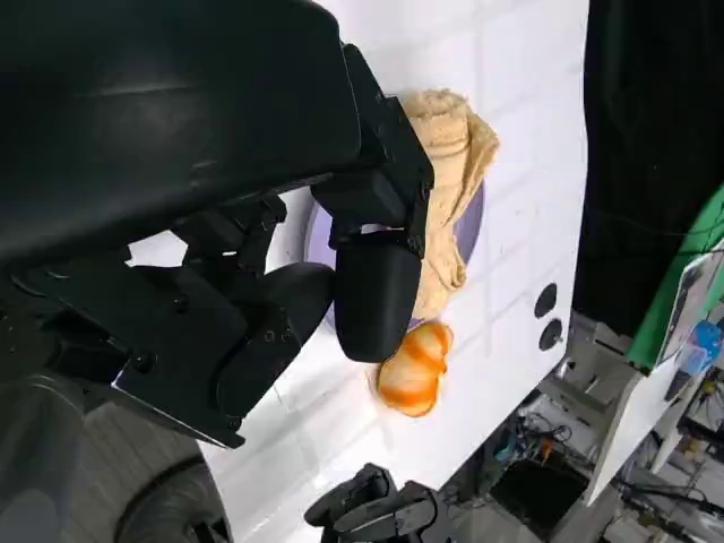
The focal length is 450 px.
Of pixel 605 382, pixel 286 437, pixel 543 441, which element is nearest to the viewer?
pixel 286 437

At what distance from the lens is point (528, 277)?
599mm

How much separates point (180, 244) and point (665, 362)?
45.86 inches

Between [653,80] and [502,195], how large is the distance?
1.480 feet

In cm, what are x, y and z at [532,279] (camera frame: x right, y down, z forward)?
(22.4, 0.9, 60.7)

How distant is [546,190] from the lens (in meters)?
0.54

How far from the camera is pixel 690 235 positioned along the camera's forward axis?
0.78 meters

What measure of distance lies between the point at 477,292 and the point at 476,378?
0.15 meters

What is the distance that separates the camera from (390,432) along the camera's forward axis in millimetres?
517

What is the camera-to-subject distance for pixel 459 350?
1.798 feet

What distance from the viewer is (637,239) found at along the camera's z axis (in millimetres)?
848

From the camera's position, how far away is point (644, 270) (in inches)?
34.03

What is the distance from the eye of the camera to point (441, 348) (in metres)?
0.47

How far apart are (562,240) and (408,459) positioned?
36.5 centimetres

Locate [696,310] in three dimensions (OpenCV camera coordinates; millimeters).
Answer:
(702, 80, 942)

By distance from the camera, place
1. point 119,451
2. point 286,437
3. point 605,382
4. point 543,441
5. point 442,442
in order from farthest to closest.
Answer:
point 605,382
point 543,441
point 119,451
point 442,442
point 286,437

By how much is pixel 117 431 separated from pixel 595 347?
104.4cm

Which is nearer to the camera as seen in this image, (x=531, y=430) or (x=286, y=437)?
(x=286, y=437)

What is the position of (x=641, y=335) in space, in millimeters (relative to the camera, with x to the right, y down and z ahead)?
(568, 129, 916)

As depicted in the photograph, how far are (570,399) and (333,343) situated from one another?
41.73 inches

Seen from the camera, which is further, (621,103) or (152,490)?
(152,490)

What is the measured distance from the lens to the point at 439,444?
0.61m

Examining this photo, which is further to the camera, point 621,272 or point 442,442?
point 621,272
